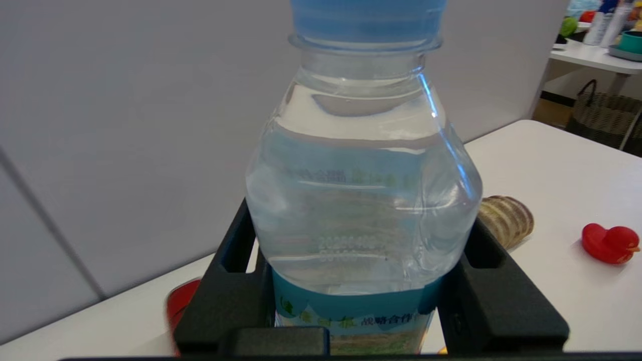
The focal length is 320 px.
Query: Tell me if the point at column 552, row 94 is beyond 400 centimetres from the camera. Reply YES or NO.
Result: NO
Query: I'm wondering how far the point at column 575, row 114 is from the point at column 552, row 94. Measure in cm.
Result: The estimated distance from the point at column 575, row 114 to the point at column 552, row 94 is 37.0 centimetres.
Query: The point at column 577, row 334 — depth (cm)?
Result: The point at column 577, row 334 appears at a camera distance of 30.8 centimetres.
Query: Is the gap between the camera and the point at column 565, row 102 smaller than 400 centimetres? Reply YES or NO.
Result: YES
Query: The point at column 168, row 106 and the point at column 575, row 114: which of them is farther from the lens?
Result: Looking at the point at column 168, row 106 and the point at column 575, row 114, the one further back is the point at column 575, row 114.
